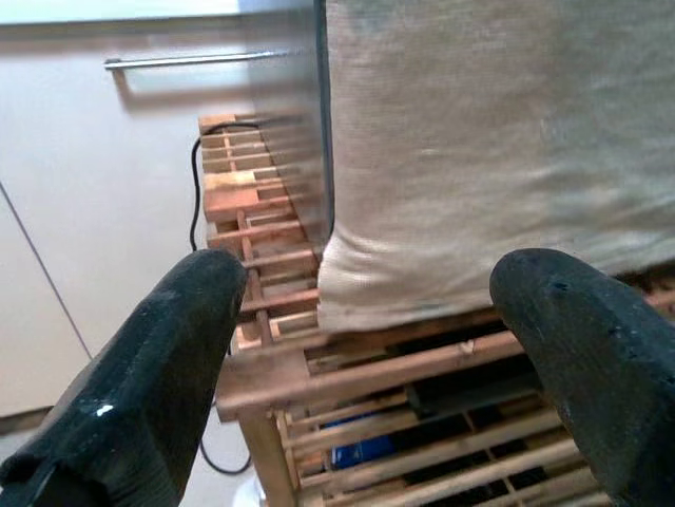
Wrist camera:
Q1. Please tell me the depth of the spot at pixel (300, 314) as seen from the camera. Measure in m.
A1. Roughly 0.297 meters

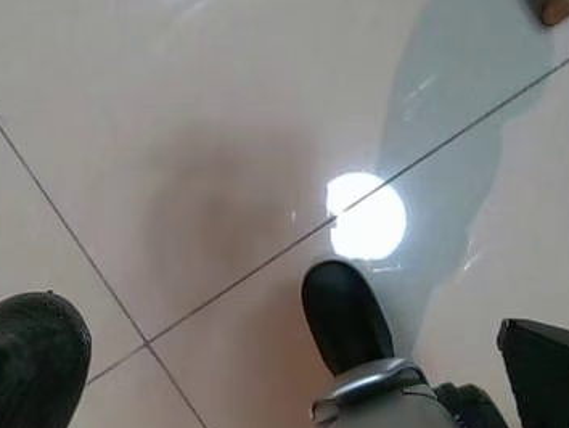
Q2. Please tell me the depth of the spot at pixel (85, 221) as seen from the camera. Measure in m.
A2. Roughly 0.654 meters

